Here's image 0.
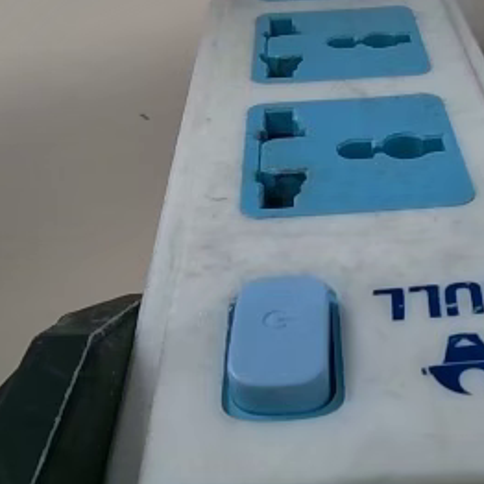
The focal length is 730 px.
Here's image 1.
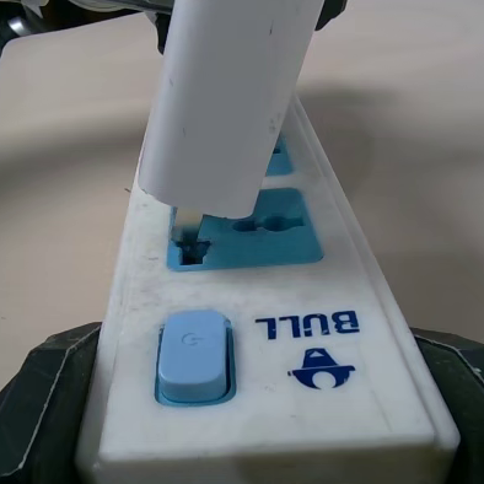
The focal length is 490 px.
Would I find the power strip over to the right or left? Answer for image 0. right
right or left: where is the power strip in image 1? right
